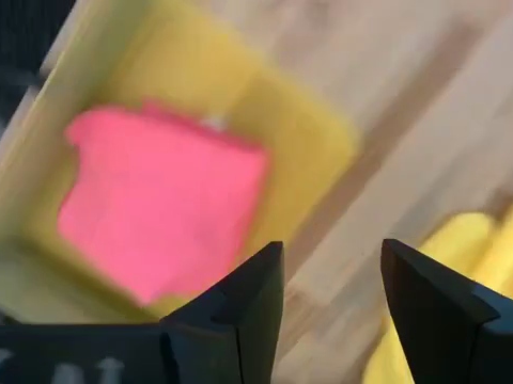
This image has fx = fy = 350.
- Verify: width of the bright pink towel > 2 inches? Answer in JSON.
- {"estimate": true}
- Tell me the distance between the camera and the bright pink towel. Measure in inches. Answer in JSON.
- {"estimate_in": 10.7}
